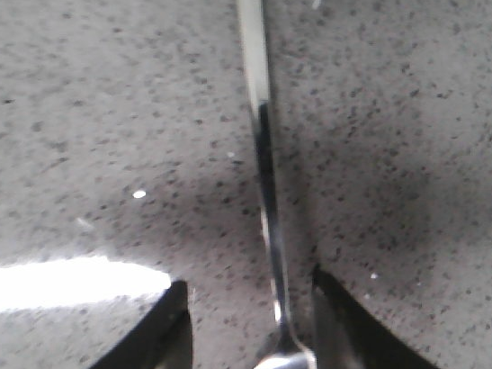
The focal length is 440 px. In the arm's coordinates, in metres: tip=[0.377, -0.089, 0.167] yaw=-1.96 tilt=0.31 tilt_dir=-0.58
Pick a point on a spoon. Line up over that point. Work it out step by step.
Spoon: at (264, 190)
Where the gripper would land: (244, 262)
Offset right in the image ≈ 0.009 m
Offset up in the image ≈ 0.028 m
Image right, in the arm's axes = (cos(yaw), sin(yaw)) = (cos(-1.96), sin(-1.96)) = (-0.379, -0.925)
Image up, in the arm's axes = (-sin(yaw), cos(yaw)) = (0.925, -0.379)
Move = offset right · image right + offset up · image up = 0.009 · (-0.379, -0.925) + 0.028 · (0.925, -0.379) = (0.022, -0.019) m
New position = tip + move = (0.377, -0.089) + (0.022, -0.019) = (0.399, -0.108) m
Distance to move = √(0.022² + (-0.019)²) = 0.029 m
Lined up to begin with (within 0.02 m)? 0.029 ≥ 0.02, so no
